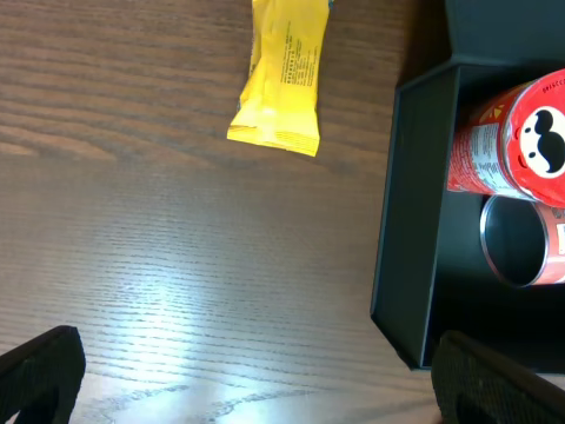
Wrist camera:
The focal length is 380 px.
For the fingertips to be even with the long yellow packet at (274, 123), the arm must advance 7.7 inches.
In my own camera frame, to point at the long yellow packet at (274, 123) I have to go up.
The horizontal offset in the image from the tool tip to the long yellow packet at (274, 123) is 0.5 inches to the right.
